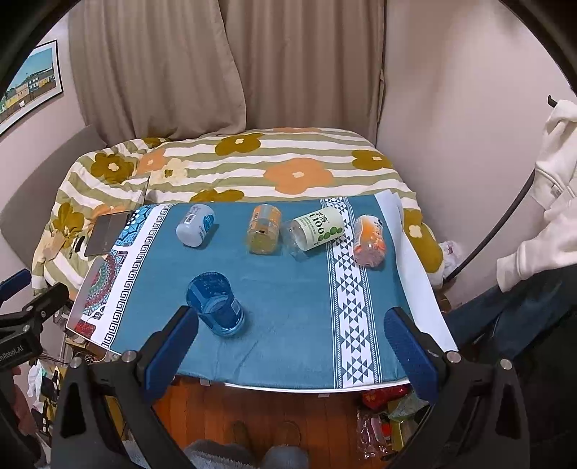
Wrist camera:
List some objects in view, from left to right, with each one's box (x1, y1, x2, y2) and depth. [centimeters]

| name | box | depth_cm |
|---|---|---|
| floral striped blanket | [32, 128, 444, 299] | 97.7 |
| blue patterned tablecloth | [82, 193, 455, 390] | 33.0 |
| white plastic bottle | [176, 204, 215, 247] | 40.0 |
| blue plastic cup | [186, 272, 244, 336] | 31.1 |
| white plastic bottle | [282, 207, 344, 260] | 39.0 |

